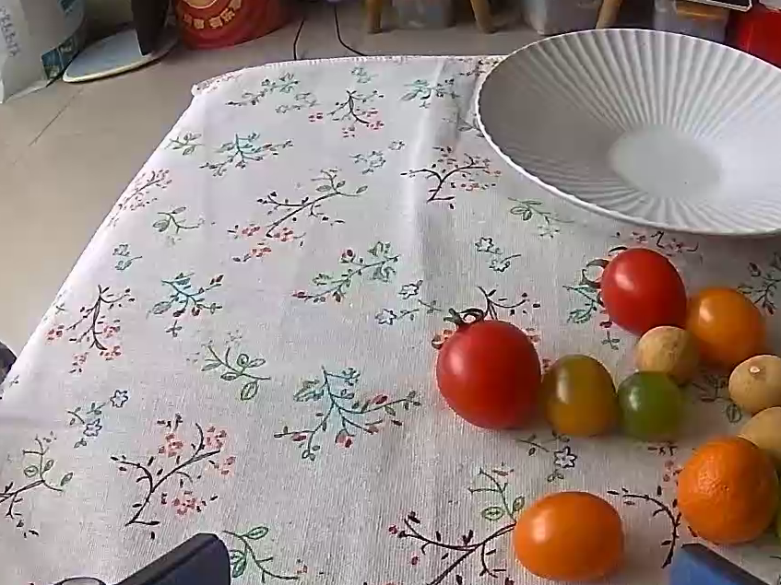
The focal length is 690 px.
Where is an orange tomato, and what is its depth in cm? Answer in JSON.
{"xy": [570, 536], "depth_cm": 20.6}
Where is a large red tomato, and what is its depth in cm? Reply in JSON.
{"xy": [488, 369], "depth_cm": 24.0}
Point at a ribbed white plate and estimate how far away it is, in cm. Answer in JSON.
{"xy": [656, 128], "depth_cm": 36.7}
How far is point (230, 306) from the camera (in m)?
0.306
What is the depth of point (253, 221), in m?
0.343
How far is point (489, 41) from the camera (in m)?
1.143
